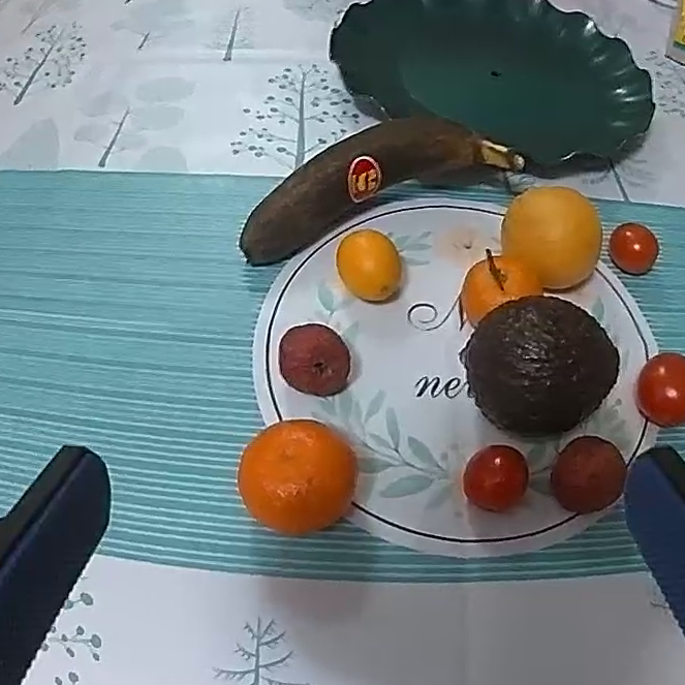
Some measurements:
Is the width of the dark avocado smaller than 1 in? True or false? false
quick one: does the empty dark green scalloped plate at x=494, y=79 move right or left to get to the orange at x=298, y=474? left
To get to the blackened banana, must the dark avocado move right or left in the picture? left
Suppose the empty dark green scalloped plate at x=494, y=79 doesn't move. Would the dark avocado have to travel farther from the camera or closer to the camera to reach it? farther
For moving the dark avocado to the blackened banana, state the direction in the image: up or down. up
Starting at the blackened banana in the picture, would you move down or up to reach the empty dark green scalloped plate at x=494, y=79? up
